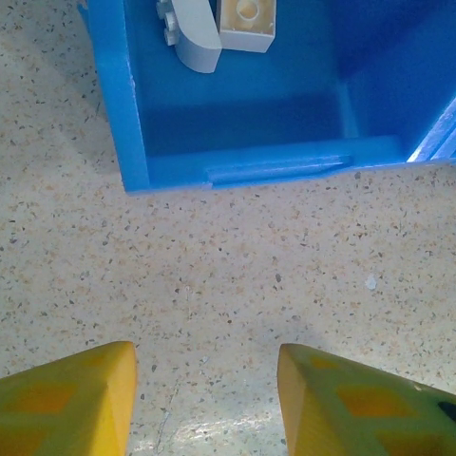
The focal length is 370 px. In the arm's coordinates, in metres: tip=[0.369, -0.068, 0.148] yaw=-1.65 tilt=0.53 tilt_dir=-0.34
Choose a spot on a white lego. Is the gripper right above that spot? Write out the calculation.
White lego: at (192, 32)
Where the gripper would land: (175, 292)
Gap right in the picture ≈ 0.007 m
Gap up in the picture ≈ 0.142 m
Picture right, in the arm's axes = (cos(yaw), sin(yaw)) = (cos(-1.65), sin(-1.65)) = (-0.079, -0.997)
Picture up, in the arm's axes = (-sin(yaw), cos(yaw)) = (0.997, -0.079)
Move = gap right · picture right + gap up · picture up = 0.007 · (-0.079, -0.997) + 0.142 · (0.997, -0.079) = (0.141, -0.018) m
Target = tip + move = (0.369, -0.068) + (0.141, -0.018) = (0.510, -0.086) m
Length of the move = √(0.141² + (-0.018)²) = 0.142 m
Lined up (within 0.02 m)? 0.142 ≥ 0.02, so no
